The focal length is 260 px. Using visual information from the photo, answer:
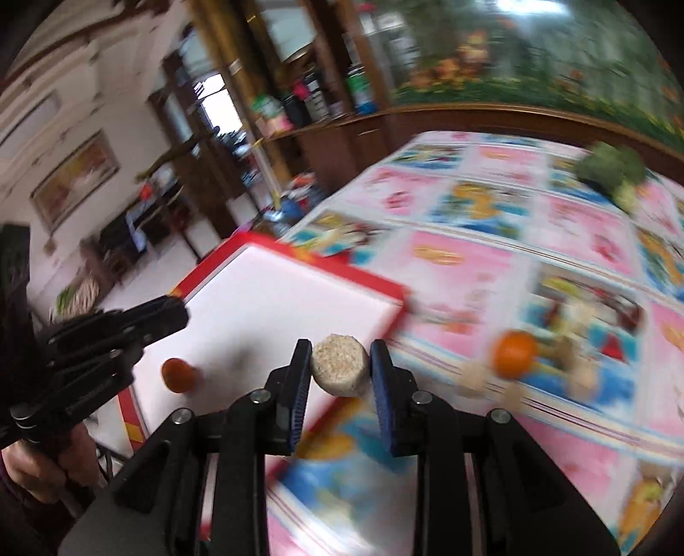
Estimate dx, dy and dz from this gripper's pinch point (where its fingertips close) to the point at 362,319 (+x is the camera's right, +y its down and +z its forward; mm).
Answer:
(18, -6, 85)

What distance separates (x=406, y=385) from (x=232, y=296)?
0.248m

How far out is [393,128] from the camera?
1.237 m

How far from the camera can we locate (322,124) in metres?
1.351

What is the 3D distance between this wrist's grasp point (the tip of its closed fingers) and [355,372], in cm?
2.6

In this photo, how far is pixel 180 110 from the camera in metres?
2.476

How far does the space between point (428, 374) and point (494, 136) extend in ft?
1.641

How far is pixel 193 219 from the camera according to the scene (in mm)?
3525

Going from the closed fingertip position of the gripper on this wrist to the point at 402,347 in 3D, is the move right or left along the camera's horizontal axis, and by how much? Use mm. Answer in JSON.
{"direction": "right", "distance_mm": 47}

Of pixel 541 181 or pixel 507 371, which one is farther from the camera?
pixel 541 181

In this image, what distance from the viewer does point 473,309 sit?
191 mm

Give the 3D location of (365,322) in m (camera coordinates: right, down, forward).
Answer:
(0.021, 0.033, 0.211)

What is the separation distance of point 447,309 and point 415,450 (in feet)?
0.503

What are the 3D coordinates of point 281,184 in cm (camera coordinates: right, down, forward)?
(-48.2, -82.1, 207.2)

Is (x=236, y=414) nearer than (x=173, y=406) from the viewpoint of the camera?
Yes

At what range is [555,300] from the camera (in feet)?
0.537

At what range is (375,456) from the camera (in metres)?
0.137

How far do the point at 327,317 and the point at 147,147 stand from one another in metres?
5.069

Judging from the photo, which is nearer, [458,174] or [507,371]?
[507,371]

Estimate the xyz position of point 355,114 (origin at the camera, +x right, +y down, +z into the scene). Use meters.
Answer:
(0.089, -0.946, 1.275)

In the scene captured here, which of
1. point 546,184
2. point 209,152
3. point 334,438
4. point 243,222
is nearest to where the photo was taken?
point 334,438

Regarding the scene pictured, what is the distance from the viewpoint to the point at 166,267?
258.5 centimetres

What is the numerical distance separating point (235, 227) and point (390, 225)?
97.5 cm

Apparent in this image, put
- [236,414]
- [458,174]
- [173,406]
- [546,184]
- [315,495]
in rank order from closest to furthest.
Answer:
[236,414]
[315,495]
[173,406]
[546,184]
[458,174]

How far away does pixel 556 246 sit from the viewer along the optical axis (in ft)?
0.656

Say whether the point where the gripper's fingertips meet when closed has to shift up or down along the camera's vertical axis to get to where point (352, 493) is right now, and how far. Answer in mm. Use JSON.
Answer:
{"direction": "down", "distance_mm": 92}

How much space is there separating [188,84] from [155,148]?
63.39 inches
